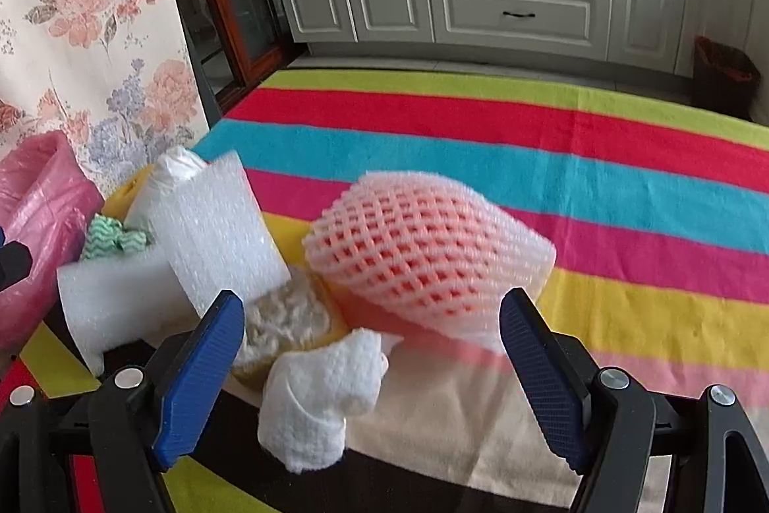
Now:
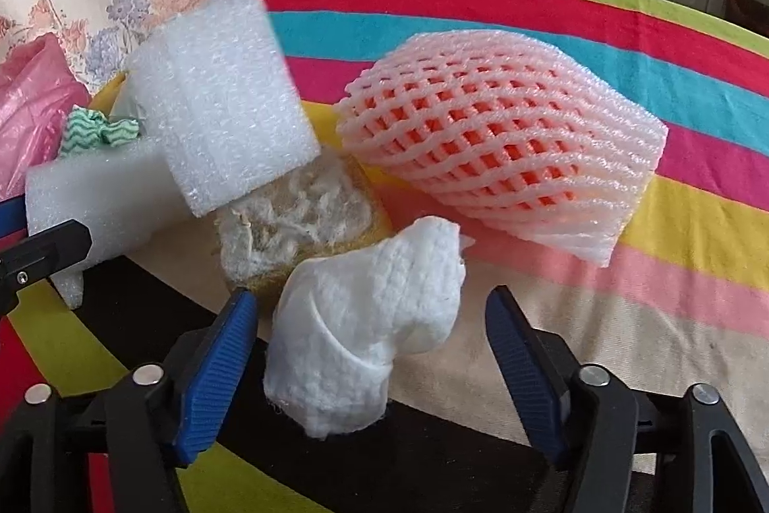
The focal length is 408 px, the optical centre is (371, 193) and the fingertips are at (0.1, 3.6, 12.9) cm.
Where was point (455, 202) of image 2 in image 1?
[390, 310]
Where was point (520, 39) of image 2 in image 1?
[440, 185]
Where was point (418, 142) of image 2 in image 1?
[359, 272]
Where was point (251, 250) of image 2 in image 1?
[246, 345]
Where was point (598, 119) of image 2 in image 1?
[491, 249]
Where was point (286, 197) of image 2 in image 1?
[269, 306]
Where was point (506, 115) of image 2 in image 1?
[420, 253]
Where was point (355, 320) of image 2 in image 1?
[313, 395]
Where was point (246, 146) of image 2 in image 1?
[237, 276]
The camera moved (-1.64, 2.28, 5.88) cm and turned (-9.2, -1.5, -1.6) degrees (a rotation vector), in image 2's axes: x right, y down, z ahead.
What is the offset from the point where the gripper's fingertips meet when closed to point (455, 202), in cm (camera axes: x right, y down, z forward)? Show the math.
Same point in image 1: (390, 310)
Lens distortion: small
With the camera's turn undone = (390, 310) rotated by (9.2, 1.5, 1.6) degrees = (398, 242)
Parallax in x = 398 - 455 = -57 px
Pixels from centre = 398 - 371 = 27 px
Depth = (focal length * move right - pixels from centre * move ahead) / parallax = (408 * (-1.64) - 27 * 5.88) / (-57) = (-669.12 - 158.76) / (-57) = -827.88 / (-57) = 14.5 cm
Right of the camera = (x - centre x) * depth / focal length = (455 - 371) * 14.5 / 408 = 3.0 cm
Down from the camera = (y - centre y) * depth / focal length = (202 - 193) * 14.5 / 408 = 0.3 cm
From the fingertips = (right, down, depth) - fingertips = (3.0, 0.3, 14.5) - (0.1, 3.6, 12.9) = (2.9, -3.3, 1.6) cm
Between the fingers? no
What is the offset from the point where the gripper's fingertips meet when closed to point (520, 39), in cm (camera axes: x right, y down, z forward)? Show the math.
Same point in image 1: (440, 185)
Lens distortion: too large to triangulate
Depth by eye ~ 13.8 cm
Right of the camera ~ 5.6 cm
Down from the camera ~ -5.8 cm
From the fingertips = (right, down, depth) - fingertips = (5.6, -5.8, 13.8) - (0.1, 3.6, 12.9) = (5.5, -9.4, 0.9) cm
Between the fingers? no
